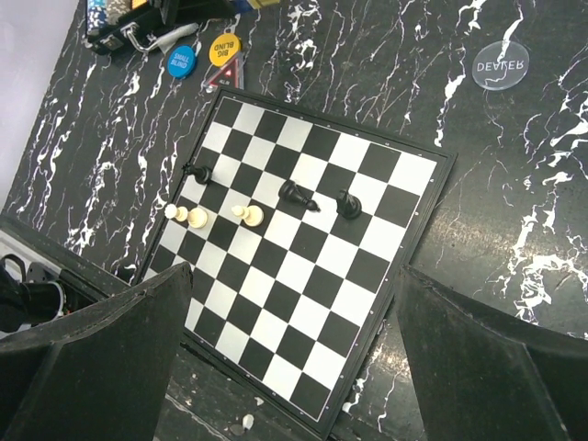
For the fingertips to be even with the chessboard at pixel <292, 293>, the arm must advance 0.115 m.
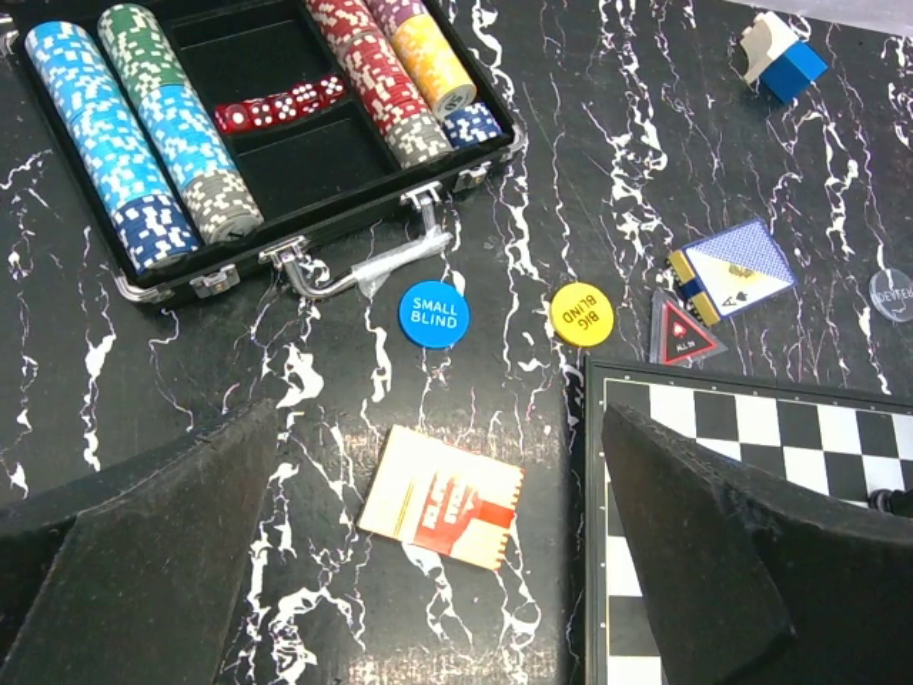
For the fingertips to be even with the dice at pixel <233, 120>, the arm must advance 0.280 m.
